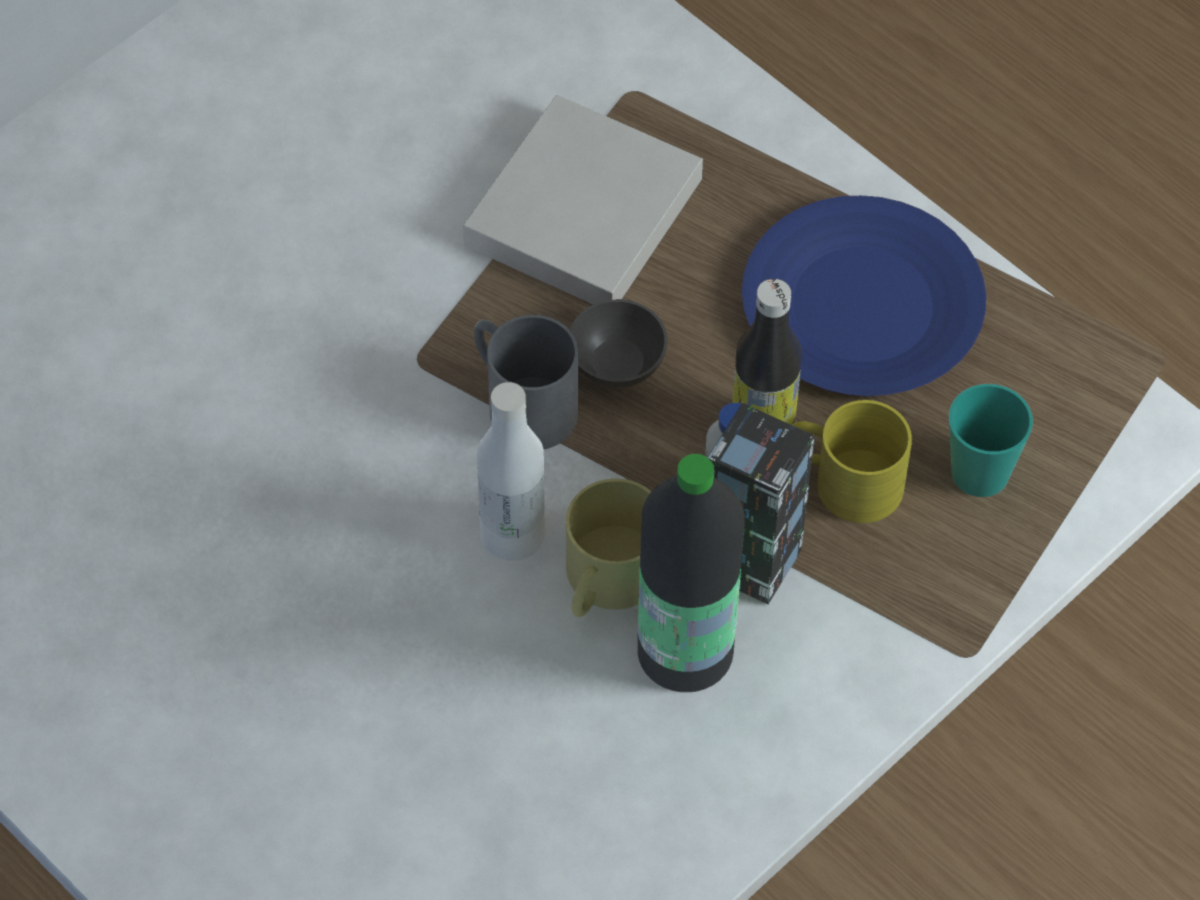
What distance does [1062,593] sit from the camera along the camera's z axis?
3.050m

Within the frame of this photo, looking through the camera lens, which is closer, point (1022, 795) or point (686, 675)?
point (686, 675)

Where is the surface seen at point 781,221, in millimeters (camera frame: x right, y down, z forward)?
(178, -224, 3246)

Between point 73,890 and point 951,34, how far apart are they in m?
2.159

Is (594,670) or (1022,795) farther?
(1022,795)

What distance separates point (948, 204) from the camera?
4427 millimetres

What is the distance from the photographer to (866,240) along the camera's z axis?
10.673ft

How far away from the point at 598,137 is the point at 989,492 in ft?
1.768

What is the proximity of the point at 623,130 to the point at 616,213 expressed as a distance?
102mm

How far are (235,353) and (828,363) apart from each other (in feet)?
1.867

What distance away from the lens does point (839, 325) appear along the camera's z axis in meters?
3.202

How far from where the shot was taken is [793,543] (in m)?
3.024

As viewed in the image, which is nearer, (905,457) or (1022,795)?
(905,457)

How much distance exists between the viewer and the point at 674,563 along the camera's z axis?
9.197 feet

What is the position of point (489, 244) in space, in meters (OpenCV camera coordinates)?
(-0.108, -0.200, 3.228)

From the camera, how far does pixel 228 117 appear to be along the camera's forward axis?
3339 millimetres

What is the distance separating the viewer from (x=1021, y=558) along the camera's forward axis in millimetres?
3068
